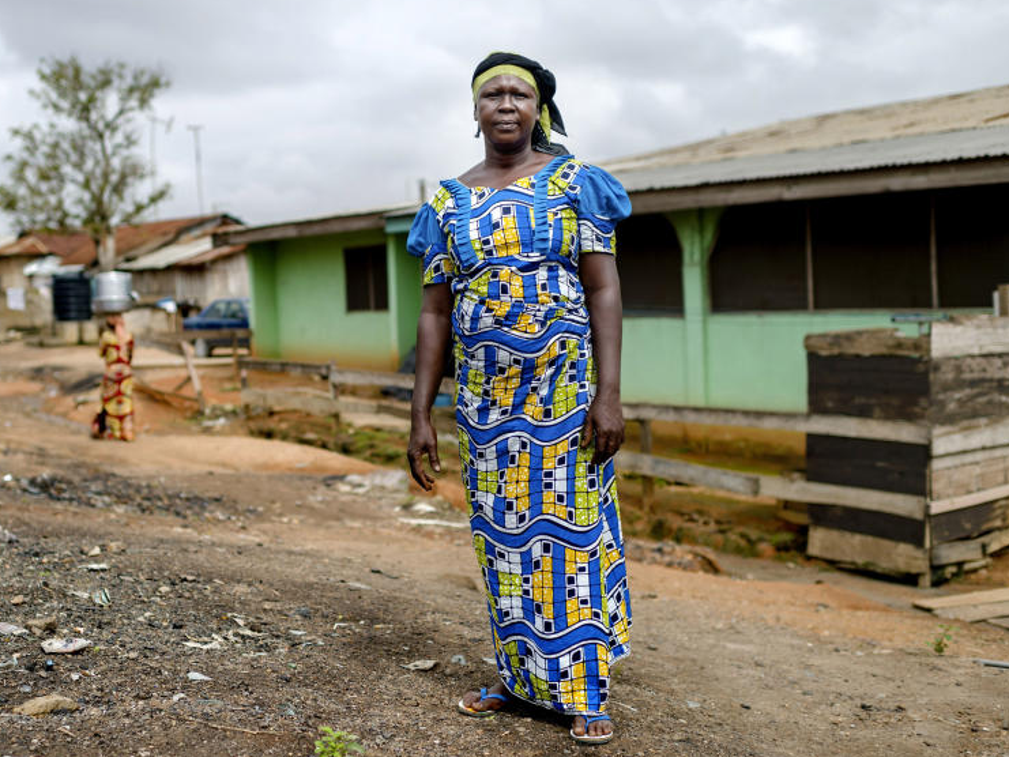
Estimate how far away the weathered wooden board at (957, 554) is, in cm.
720.7
